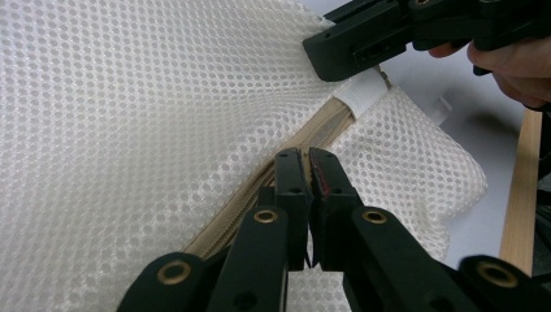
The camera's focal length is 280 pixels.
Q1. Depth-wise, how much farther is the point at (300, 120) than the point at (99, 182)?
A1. 1.0 in

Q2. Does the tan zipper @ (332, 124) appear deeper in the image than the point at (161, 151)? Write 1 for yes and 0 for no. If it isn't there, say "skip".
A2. 1

